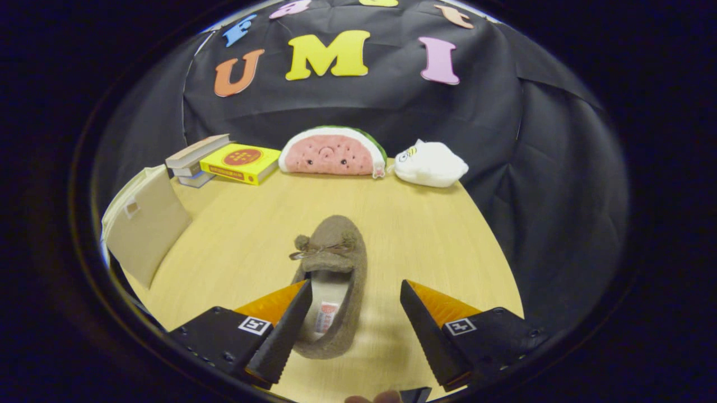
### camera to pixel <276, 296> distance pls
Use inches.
It's 4.1 inches away.

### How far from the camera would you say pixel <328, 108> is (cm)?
About 65.0 centimetres.

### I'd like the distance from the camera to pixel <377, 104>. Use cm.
It's 63.5 centimetres away.

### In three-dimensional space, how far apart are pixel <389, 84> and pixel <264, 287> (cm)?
Best guess: 82.8 centimetres.

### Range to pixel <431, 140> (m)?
That's 0.718 metres.

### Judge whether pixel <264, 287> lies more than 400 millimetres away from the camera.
no

